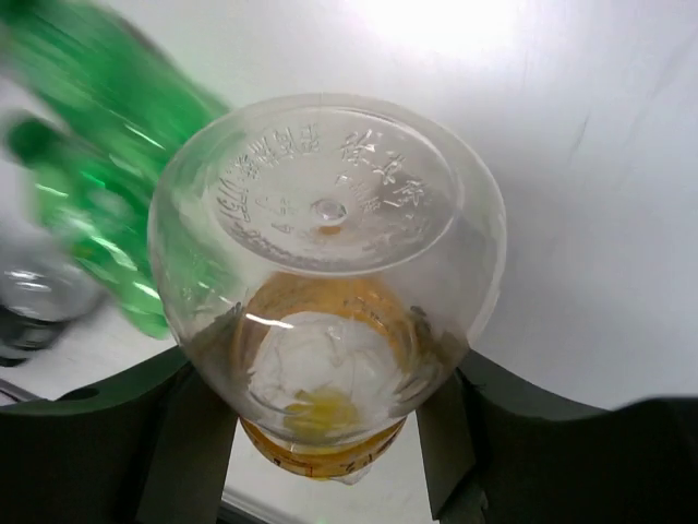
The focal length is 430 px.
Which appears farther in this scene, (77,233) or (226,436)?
(77,233)

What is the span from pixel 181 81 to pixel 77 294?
0.705 ft

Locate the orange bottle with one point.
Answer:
(328, 274)

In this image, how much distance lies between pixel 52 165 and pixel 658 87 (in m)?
0.34

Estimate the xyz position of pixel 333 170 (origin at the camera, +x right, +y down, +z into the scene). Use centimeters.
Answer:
(-0.4, -2.4, 10.4)

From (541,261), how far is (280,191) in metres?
0.19

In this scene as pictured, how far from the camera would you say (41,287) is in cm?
36.3

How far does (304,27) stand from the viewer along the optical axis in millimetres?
233

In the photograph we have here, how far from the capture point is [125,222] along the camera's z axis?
25.5 centimetres

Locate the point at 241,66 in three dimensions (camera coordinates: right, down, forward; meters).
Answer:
(-0.064, -0.119, 0.250)

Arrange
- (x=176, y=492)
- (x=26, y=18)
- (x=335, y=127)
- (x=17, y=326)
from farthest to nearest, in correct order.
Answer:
1. (x=17, y=326)
2. (x=26, y=18)
3. (x=335, y=127)
4. (x=176, y=492)

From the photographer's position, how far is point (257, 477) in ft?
1.24

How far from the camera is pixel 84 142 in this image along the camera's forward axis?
0.25m

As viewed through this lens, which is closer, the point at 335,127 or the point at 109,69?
the point at 335,127

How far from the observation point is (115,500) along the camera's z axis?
64mm

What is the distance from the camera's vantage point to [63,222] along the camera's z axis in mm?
255

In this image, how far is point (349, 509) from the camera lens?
360 mm
